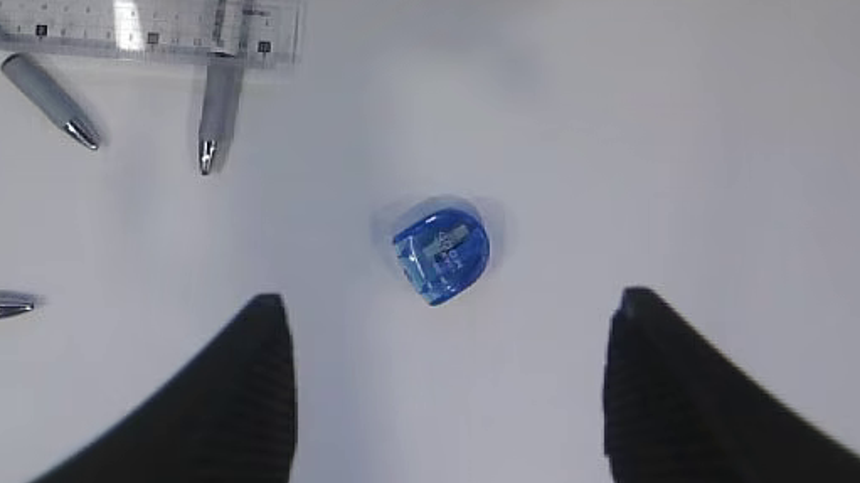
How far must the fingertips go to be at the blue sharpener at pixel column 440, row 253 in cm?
24.3
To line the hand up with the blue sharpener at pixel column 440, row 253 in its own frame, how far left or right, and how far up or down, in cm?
0.1 to the right, 12.2 down
